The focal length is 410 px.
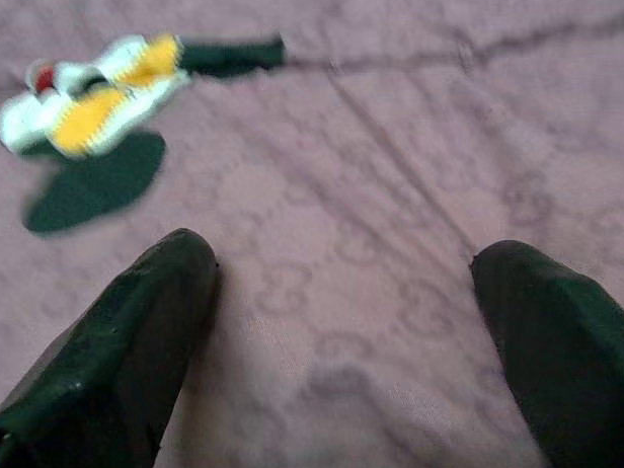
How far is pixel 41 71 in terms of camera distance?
0.625 ft

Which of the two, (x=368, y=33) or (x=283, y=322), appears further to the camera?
(x=368, y=33)

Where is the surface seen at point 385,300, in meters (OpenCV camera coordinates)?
(0.017, 0.015, 0.096)

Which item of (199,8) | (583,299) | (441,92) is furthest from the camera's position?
(199,8)

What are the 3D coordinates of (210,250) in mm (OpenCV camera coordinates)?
(-23, 4, 93)

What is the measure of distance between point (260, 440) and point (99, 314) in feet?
0.133

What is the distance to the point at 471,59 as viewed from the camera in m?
0.142

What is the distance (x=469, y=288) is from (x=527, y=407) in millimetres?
29

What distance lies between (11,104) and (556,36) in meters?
0.219

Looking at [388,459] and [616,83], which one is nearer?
[388,459]

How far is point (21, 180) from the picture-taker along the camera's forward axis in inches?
5.76

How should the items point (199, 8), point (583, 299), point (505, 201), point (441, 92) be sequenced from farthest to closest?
point (199, 8) > point (441, 92) > point (505, 201) > point (583, 299)

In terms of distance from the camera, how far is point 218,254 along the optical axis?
111 mm

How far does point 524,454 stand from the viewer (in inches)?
2.97

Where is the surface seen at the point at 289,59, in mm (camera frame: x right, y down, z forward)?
(-9, -68, 160)

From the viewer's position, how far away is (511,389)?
3.21 inches

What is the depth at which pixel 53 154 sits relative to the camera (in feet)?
0.501

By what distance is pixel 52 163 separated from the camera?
149 mm

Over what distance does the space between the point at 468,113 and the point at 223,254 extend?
0.086 meters

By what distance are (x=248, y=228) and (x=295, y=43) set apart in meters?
0.092

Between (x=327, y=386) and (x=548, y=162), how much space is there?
3.33 inches

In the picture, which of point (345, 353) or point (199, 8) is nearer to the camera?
point (345, 353)

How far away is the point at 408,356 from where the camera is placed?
0.088 m
